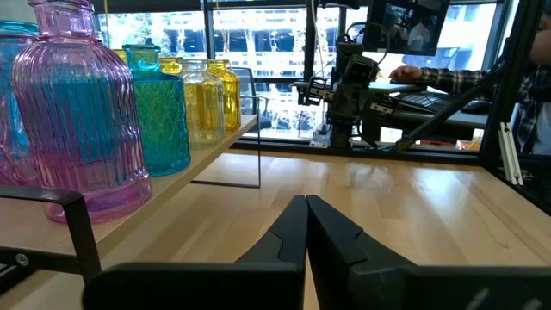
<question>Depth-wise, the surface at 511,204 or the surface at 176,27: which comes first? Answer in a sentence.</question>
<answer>The surface at 511,204 sits closer.</answer>
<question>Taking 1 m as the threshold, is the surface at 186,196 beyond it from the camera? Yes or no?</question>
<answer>no</answer>
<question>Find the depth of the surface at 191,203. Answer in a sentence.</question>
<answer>The camera is 0.500 m from the surface at 191,203.</answer>
